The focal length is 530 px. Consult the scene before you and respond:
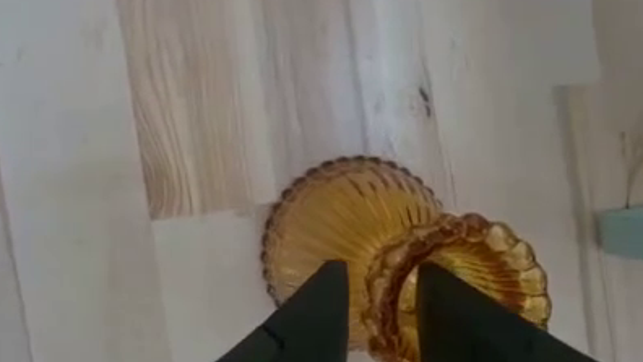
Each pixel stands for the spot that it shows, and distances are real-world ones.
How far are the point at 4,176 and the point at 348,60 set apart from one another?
11.9cm

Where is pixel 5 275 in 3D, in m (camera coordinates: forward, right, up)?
(0.169, -0.101, -0.030)

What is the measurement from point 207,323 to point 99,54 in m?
0.096

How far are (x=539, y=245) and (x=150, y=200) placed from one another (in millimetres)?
142

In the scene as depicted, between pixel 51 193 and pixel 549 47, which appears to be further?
pixel 549 47

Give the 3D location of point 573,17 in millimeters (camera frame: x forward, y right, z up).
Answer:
(200, 97, 63)

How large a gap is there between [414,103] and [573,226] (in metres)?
0.078

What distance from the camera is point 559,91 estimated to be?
199mm

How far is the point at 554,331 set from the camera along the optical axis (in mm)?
198

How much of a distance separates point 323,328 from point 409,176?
117 millimetres

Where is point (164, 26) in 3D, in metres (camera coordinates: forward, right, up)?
(0.178, -0.052, 0.051)

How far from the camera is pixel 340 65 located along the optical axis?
0.187 metres

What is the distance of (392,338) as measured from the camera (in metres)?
0.106

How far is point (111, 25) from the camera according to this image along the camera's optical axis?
0.574 feet

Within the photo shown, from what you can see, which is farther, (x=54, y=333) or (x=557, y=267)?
(x=557, y=267)

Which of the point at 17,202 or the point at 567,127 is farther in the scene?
the point at 567,127

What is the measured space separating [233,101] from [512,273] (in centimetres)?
10.9

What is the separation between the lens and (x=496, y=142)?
19.5 cm

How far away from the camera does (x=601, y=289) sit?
0.657 ft

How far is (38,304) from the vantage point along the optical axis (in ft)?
0.559

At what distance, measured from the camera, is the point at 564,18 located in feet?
0.656
